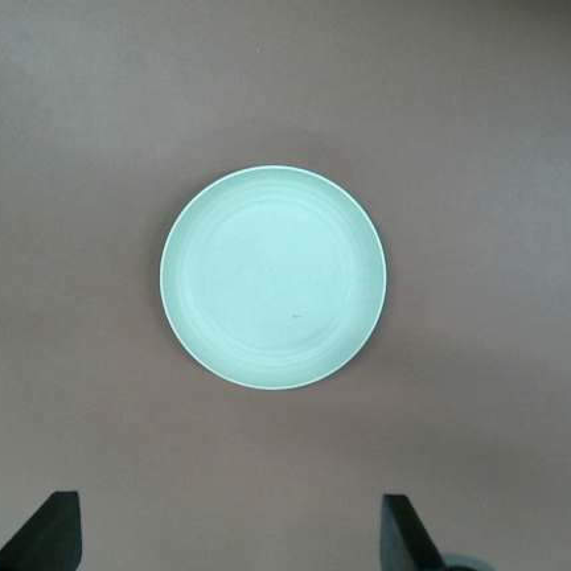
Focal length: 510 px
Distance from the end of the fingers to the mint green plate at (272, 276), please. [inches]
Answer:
around 14.8 inches
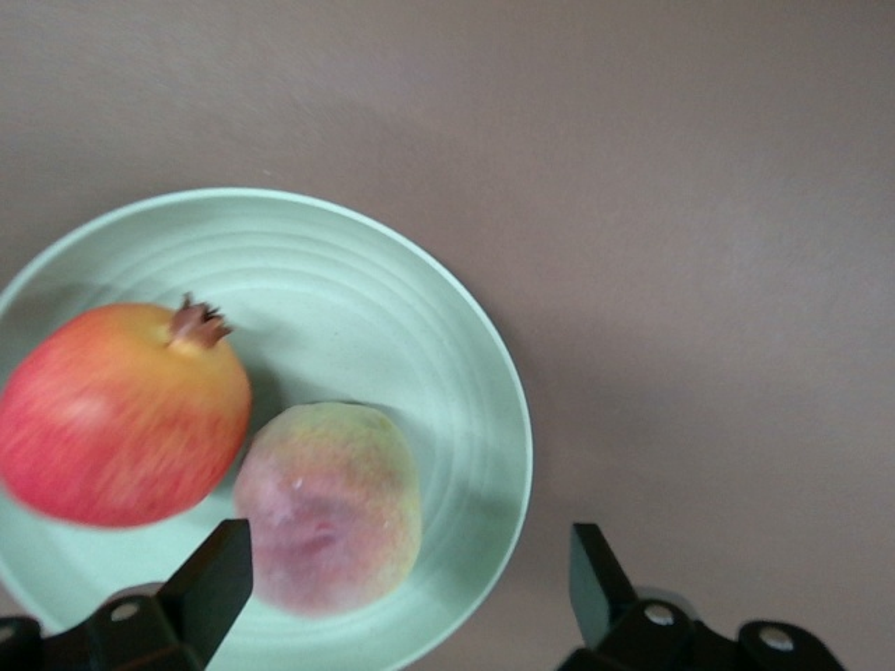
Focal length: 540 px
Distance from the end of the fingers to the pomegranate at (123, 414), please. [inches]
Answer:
around 3.7 inches
